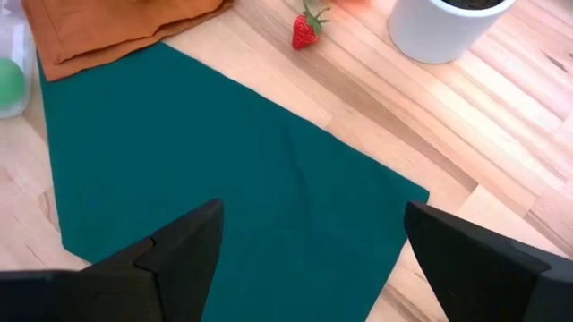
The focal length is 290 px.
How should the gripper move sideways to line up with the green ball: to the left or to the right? left
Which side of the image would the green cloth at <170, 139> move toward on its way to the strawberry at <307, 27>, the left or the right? right
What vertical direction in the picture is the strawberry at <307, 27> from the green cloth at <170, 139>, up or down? up
